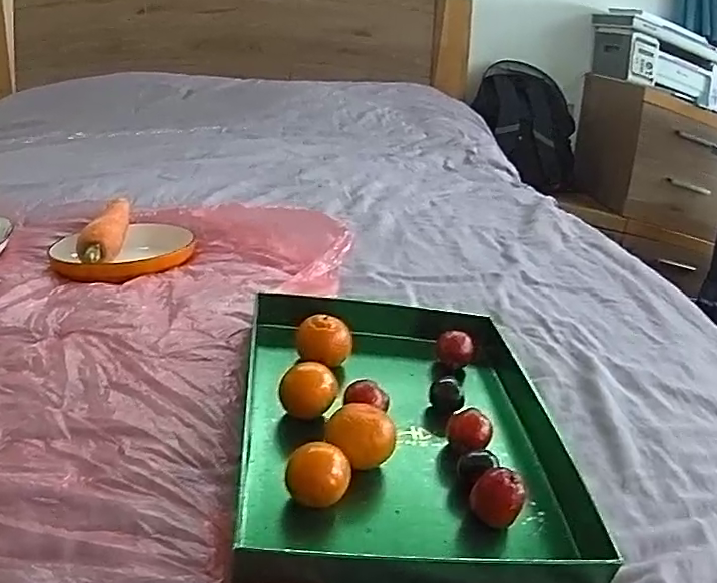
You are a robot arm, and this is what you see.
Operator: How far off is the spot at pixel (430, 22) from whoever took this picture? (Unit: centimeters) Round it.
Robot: The spot at pixel (430, 22) sits about 187cm away.
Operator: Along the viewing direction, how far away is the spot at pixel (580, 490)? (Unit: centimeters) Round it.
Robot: 37cm or so.
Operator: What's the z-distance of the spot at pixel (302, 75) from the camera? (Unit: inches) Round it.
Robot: It's 74in away.
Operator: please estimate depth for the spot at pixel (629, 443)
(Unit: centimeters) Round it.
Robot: Somewhere near 45cm.
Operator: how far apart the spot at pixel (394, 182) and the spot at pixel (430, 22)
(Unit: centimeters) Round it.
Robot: About 99cm apart.
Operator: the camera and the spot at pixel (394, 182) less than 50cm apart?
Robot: No.
